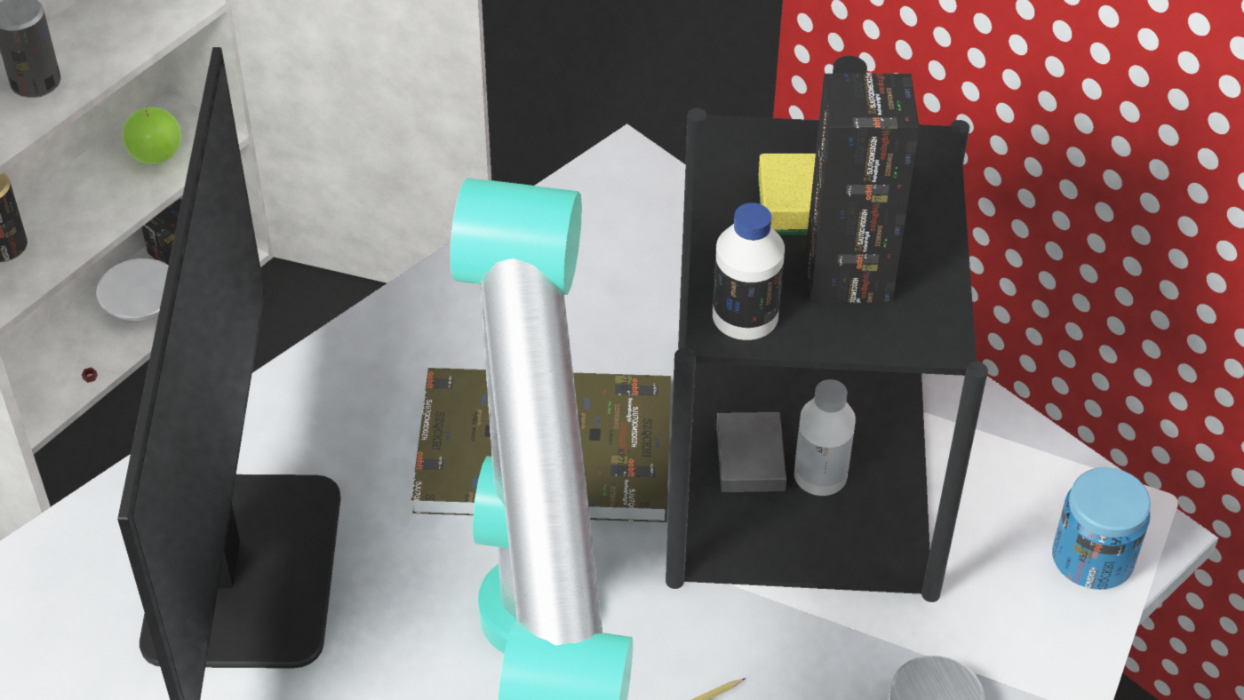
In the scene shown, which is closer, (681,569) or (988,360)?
(681,569)

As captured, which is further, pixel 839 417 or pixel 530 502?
pixel 839 417

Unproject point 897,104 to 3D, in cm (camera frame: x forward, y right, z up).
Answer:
(166.0, 21.8, 19.4)

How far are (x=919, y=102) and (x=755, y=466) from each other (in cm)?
60.7

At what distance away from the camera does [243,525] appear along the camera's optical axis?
2.030m

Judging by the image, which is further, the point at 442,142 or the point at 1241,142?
the point at 442,142

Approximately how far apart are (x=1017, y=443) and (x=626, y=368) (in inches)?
15.93

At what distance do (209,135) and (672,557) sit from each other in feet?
1.876

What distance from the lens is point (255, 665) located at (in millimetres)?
1931

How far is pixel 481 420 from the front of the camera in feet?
6.898

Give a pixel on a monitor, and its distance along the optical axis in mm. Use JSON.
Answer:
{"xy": [203, 447], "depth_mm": 1783}

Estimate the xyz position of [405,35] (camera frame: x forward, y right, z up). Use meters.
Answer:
(2.833, -0.291, 0.424)

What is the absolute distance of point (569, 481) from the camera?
5.001 feet

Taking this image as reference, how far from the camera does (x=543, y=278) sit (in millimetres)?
1554

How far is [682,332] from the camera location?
2.169 metres

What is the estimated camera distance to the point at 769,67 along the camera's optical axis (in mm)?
3567

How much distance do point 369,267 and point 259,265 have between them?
3.810ft

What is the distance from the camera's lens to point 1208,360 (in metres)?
2.331
